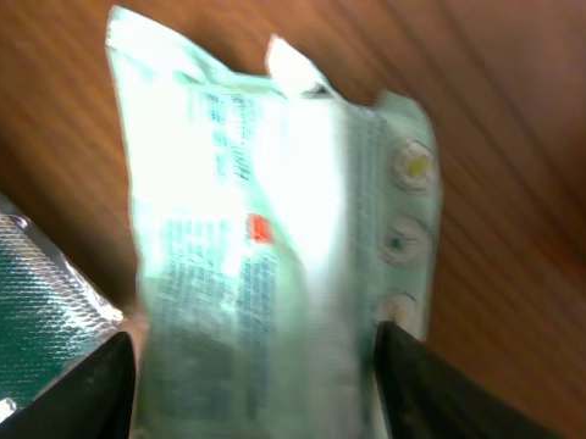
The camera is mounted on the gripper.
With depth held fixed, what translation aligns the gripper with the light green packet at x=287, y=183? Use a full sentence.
The planar move that aligns the end effector with the light green packet at x=287, y=183 is 0.9 cm right and 4.3 cm up.
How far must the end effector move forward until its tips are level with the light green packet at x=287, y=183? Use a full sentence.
The axial distance from the jaws to the light green packet at x=287, y=183 is 0.8 cm.
